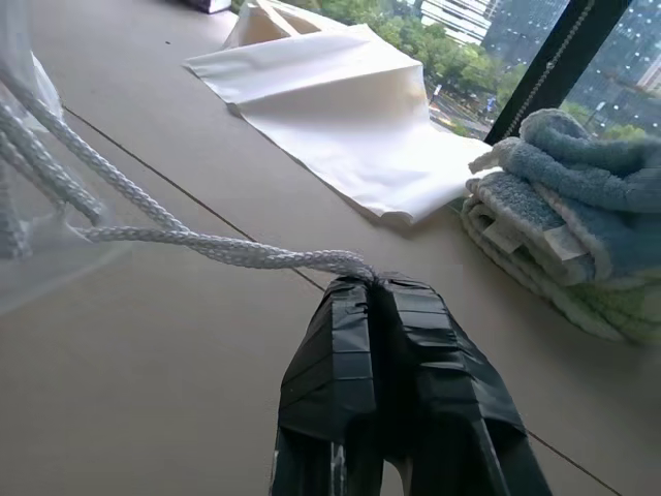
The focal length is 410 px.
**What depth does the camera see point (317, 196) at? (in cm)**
approx. 27.5 cm

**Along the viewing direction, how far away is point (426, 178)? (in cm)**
approx. 33.9 cm

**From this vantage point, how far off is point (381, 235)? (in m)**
approx. 0.265 m

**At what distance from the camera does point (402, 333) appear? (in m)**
approx. 0.066 m

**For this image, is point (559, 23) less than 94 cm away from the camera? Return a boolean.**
true

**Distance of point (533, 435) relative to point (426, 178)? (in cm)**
approx. 21.8 cm

